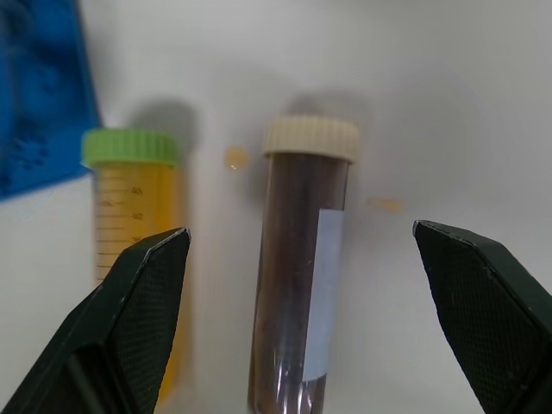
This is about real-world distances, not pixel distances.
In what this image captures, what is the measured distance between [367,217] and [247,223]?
49mm

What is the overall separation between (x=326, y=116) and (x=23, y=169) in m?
0.137

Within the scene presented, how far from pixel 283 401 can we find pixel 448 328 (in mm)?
66

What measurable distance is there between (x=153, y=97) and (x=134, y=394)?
128 mm

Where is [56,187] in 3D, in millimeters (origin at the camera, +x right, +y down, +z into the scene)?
(-104, -9, 161)

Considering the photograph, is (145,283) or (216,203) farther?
(216,203)

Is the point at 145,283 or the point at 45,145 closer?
the point at 145,283

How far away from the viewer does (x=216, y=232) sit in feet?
0.483

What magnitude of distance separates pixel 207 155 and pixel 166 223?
35 millimetres

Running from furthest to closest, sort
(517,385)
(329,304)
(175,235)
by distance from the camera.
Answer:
(329,304)
(175,235)
(517,385)

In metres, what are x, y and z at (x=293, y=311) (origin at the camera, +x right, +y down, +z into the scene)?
(0.007, 0.037, 0.118)

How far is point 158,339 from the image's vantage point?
0.074 m

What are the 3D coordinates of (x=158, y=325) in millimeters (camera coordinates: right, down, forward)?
(-25, 26, 74)

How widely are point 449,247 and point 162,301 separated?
69mm

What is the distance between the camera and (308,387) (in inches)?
4.70

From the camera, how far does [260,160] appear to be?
14.5cm

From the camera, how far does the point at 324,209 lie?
0.390ft

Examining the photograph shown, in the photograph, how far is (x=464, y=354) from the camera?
7.6 cm

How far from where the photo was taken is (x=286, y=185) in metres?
0.120

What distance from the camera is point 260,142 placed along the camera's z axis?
145mm

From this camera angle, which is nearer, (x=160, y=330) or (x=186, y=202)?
(x=160, y=330)

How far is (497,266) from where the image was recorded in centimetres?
6.8

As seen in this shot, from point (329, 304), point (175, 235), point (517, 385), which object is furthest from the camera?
point (329, 304)
